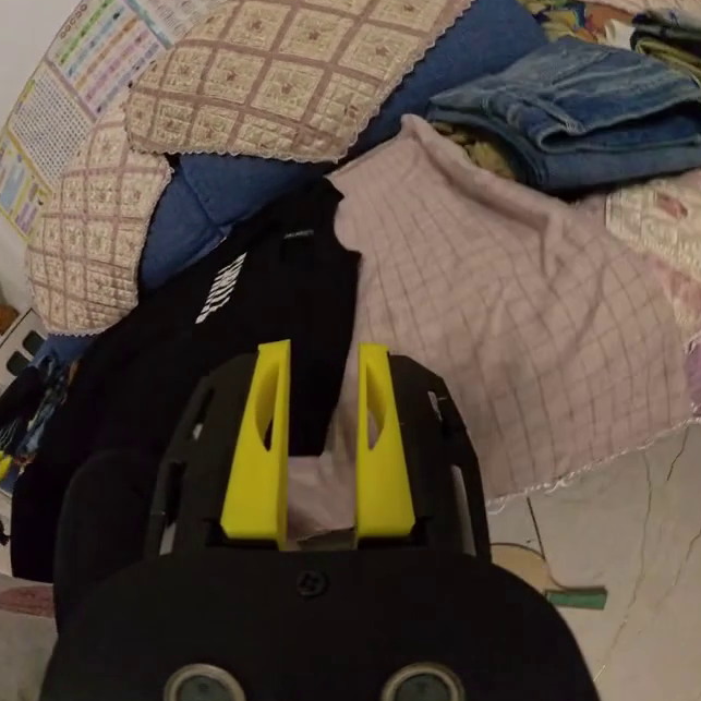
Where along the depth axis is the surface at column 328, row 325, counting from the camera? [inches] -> approximately 11.7 in
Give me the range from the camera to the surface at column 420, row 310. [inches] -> approximately 10.4 in
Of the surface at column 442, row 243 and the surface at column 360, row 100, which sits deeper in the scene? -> the surface at column 360, row 100
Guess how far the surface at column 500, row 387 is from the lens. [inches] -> approximately 8.3 in
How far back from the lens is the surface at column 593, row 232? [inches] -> approximately 7.5 in
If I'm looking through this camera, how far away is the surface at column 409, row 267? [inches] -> approximately 11.9 in
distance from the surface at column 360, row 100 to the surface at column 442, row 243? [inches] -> approximately 21.7 in
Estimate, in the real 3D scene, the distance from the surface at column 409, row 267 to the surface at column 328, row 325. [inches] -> approximately 4.0 in
